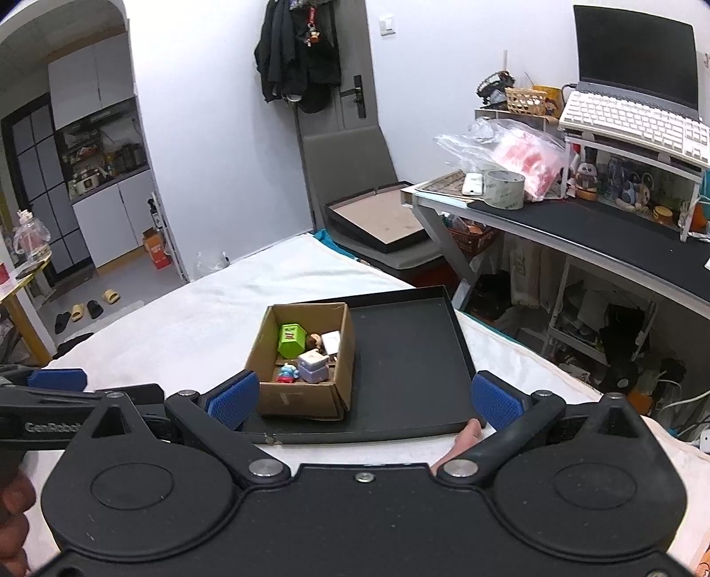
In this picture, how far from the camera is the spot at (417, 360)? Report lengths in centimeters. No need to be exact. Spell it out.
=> sixty centimetres
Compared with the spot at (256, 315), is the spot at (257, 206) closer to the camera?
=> nope
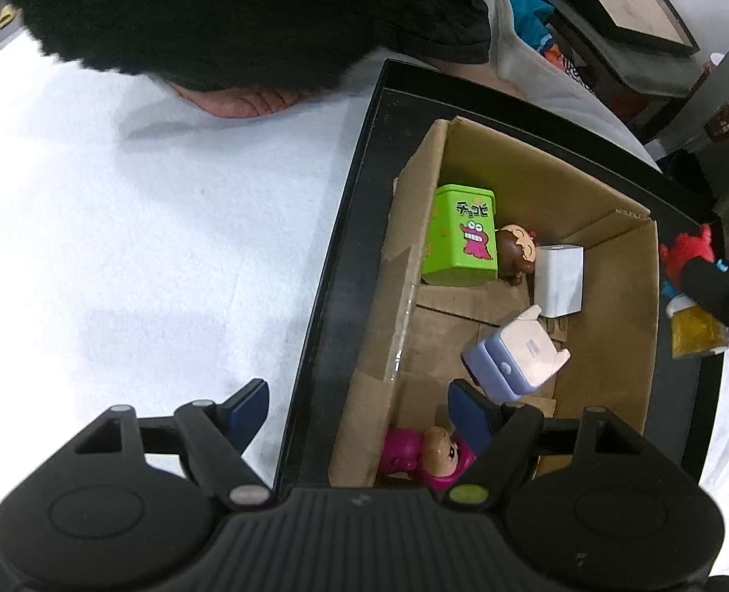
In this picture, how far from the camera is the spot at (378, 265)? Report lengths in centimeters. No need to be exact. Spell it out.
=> twenty-five centimetres
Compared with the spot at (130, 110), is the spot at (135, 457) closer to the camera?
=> yep
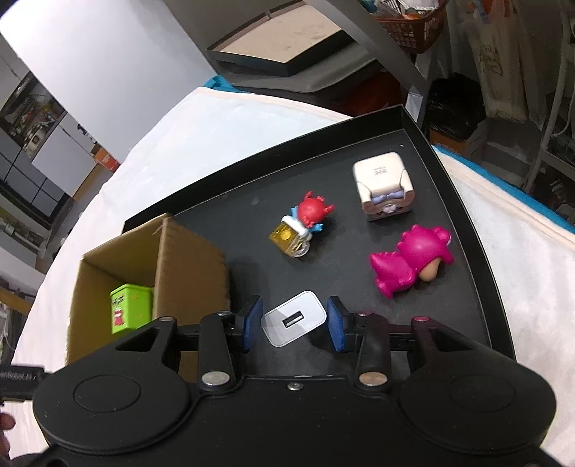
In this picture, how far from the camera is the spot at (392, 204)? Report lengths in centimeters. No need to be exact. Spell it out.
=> twenty-one centimetres
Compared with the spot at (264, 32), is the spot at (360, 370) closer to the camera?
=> yep
